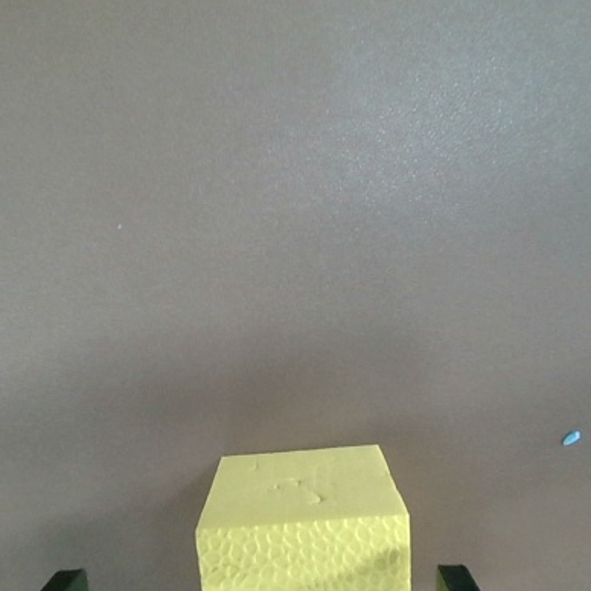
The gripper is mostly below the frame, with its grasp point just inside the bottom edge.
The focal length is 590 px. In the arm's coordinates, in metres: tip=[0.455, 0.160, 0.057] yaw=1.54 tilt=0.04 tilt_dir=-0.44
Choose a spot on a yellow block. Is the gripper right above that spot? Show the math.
Yellow block: pixel (303, 532)
Where the gripper would land: (263, 578)
Error right in the image ≈ 0.012 m
Error up in the image ≈ 0.014 m
Image right, in the arm's axes = (cos(yaw), sin(yaw)) = (cos(1.54), sin(1.54)) = (0.031, 1.000)
Image up, in the arm's axes = (-sin(yaw), cos(yaw)) = (-1.000, 0.031)
Move = error right × image right + error up × image up = 0.012 × (0.031, 1.000) + 0.014 × (-1.000, 0.031) = (-0.014, 0.012) m
Goal = tip + move = (0.455, 0.160) + (-0.014, 0.012) = (0.441, 0.172) m
Distance to move = √((-0.014)² + 0.012²) = 0.018 m
Lined up (within 0.02 m)? 0.018 < 0.02, so yes
